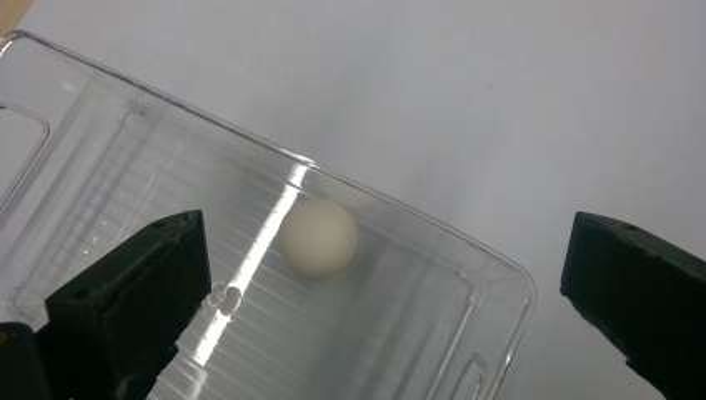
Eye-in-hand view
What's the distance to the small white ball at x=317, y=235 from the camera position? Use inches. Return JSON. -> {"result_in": 7.2}
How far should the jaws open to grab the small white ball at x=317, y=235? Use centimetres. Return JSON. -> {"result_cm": 4.0}
